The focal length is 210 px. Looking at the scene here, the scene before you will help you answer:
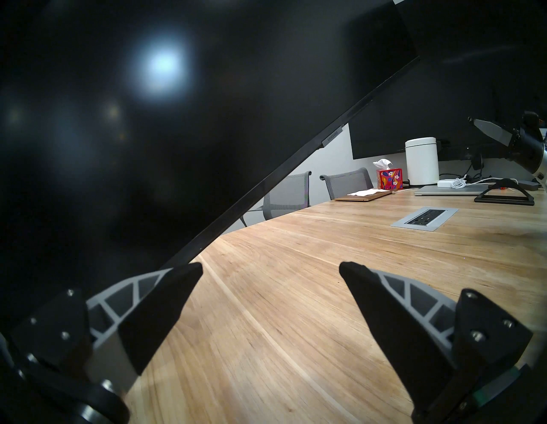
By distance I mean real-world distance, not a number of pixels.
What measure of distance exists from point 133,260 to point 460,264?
460 mm

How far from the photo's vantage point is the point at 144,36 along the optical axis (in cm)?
14.5

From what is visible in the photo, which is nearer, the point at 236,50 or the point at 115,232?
the point at 115,232

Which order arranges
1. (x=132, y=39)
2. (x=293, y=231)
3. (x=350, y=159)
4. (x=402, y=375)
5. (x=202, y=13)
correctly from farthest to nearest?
1. (x=350, y=159)
2. (x=293, y=231)
3. (x=202, y=13)
4. (x=132, y=39)
5. (x=402, y=375)

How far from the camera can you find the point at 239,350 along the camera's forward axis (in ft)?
0.773

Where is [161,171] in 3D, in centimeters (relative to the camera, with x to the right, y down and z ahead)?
(-9.1, -3.2, 16.2)

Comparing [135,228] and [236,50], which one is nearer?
[135,228]

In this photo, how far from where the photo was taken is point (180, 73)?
16.5 cm

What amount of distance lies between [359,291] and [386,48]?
0.436 meters

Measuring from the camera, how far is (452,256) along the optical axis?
0.337 m

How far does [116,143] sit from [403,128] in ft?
4.921

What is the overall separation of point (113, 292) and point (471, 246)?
540 millimetres

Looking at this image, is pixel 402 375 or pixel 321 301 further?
pixel 321 301

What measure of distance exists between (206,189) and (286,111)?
0.122 meters

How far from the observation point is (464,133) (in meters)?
0.908

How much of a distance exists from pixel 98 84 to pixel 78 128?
0.039 metres

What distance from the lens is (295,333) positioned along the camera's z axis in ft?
0.821

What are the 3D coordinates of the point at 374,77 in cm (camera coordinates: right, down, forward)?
(16.1, -21.1, 29.8)

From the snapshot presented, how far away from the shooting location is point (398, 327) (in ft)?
0.214

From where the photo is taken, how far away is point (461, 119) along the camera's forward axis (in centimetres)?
90.3

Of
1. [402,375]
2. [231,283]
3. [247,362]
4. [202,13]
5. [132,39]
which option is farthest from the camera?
[231,283]

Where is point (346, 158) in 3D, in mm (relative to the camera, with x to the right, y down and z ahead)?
(646, -461, 1787)

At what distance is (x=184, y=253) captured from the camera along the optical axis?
0.174 m
